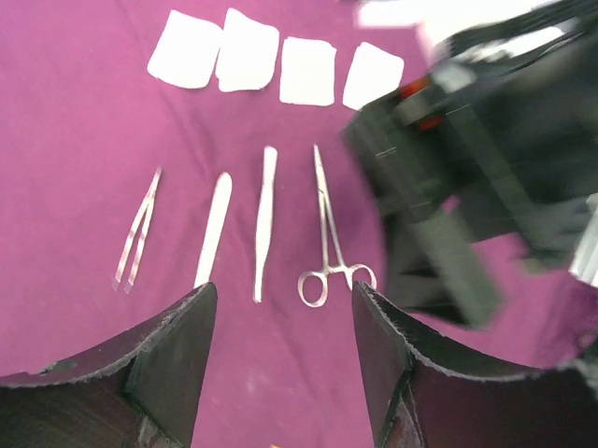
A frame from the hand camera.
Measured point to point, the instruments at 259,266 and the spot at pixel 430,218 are 7.2 in apart.
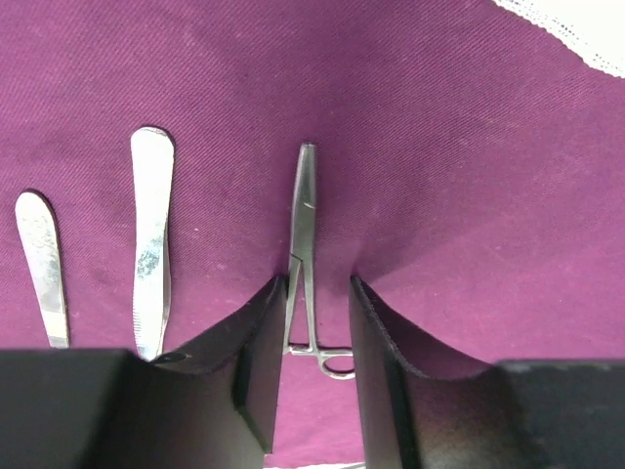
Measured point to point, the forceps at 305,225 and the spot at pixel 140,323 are 3.1 in apart.
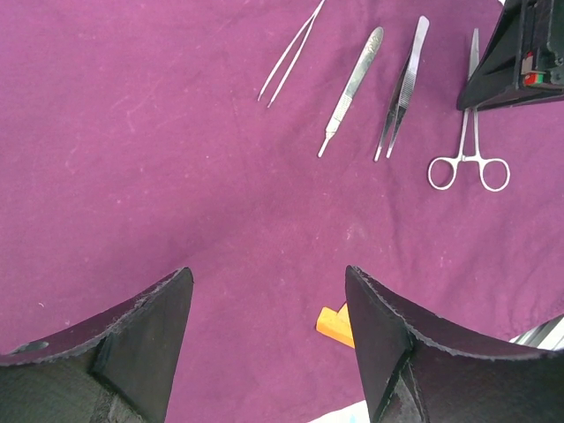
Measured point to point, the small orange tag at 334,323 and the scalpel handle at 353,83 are 7.7 in apart.
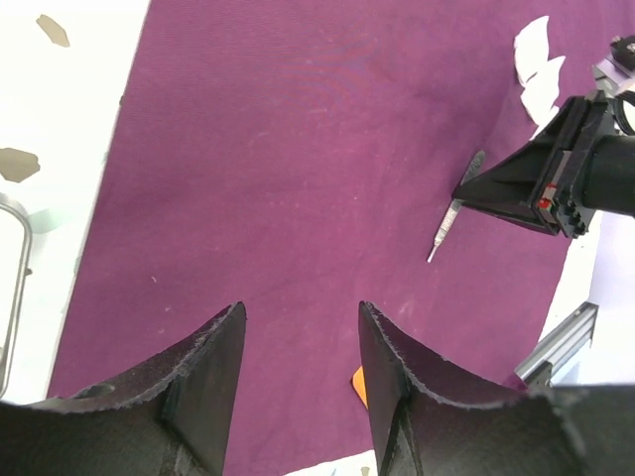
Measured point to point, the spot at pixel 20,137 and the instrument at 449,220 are 12.7 in apart.
